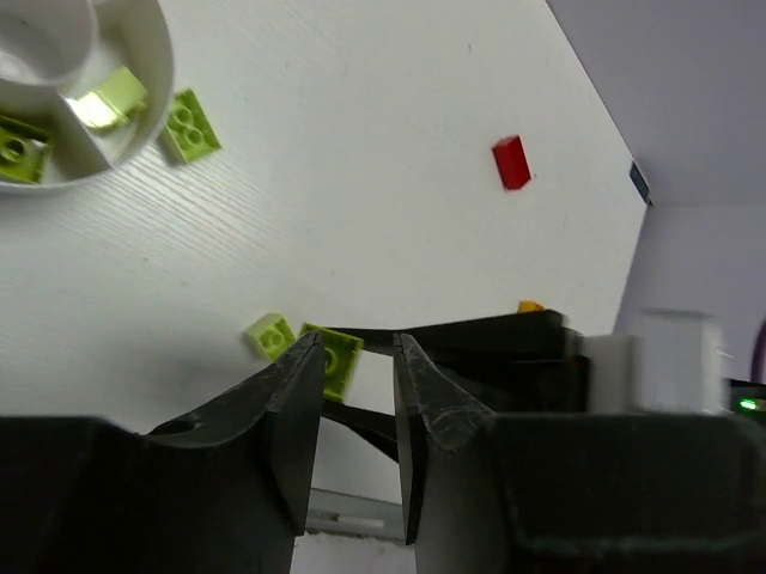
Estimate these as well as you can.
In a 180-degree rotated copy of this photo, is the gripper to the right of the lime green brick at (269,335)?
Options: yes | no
no
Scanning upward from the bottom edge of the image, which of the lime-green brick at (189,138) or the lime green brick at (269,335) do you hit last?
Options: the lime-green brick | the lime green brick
the lime-green brick
